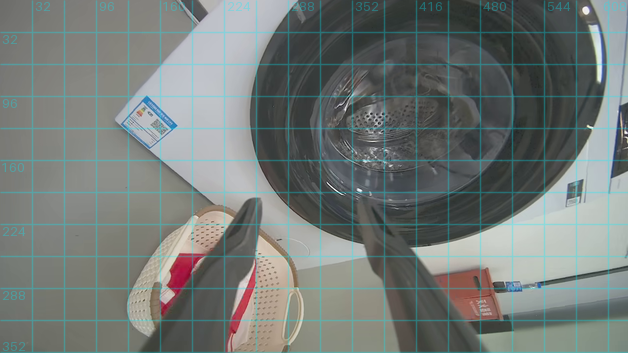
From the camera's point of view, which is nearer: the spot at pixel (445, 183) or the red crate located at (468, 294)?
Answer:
the spot at pixel (445, 183)
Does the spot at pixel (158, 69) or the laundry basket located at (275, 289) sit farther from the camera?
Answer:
the laundry basket located at (275, 289)
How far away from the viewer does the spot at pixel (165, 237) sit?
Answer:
49.3 cm
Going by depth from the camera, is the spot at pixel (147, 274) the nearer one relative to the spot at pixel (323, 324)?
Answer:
yes
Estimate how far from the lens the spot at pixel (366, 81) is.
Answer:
38.0 cm
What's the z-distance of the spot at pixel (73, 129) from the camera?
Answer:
42.3 cm
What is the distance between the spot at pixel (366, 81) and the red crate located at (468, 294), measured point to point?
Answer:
163.9 cm
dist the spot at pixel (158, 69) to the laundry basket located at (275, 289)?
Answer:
50.6 cm
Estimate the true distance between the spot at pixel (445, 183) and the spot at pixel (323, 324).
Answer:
62.7 cm
